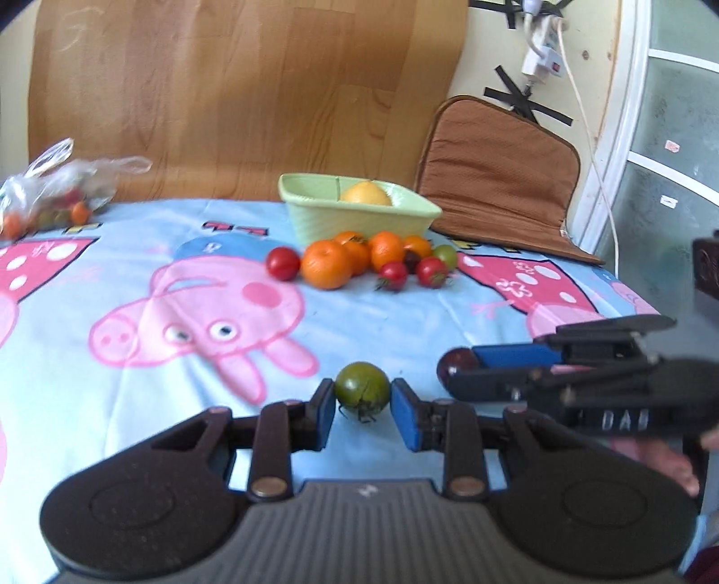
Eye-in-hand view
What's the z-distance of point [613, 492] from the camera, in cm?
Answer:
4.7 cm
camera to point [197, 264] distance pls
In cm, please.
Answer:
26.8 cm
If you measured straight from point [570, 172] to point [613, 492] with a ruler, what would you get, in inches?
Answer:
29.5 in
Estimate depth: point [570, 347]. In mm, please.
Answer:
176 mm
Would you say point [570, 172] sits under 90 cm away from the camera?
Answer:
yes
